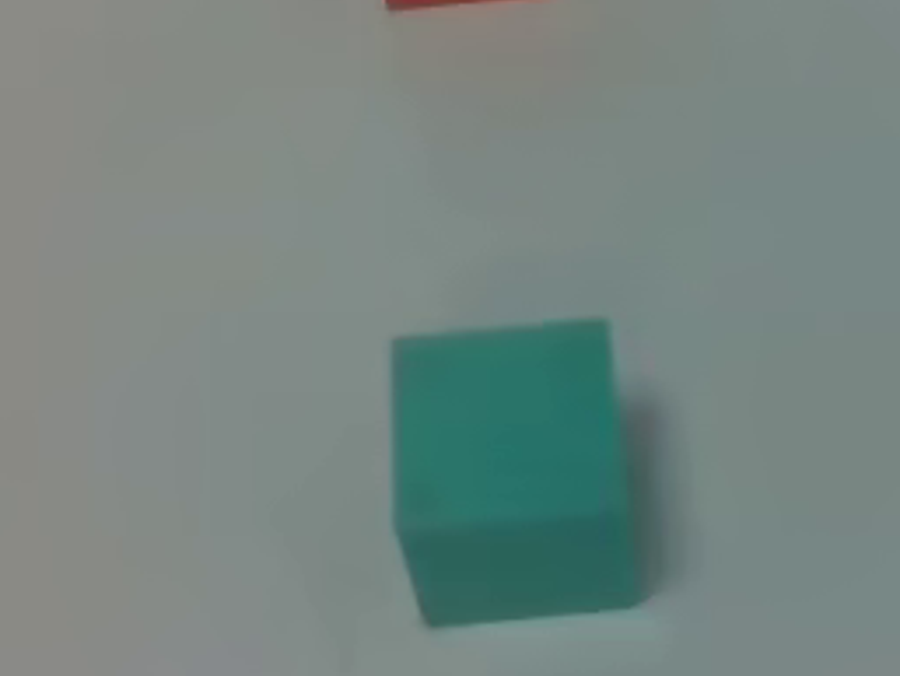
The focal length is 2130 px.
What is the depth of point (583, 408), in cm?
35.9
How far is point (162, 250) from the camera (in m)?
0.44
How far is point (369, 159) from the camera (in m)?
0.46
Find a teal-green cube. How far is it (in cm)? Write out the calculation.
Pixel: (513, 499)
Edge pixels: (396, 485), (626, 462)
Apparent size = √((626 − 396)² + (485 − 462)²) = 231 px
True size ≈ 3.8 cm
Depth = focal length × true size ÷ apparent size = 2130 × 3.8 ÷ 231 = 35.0 cm
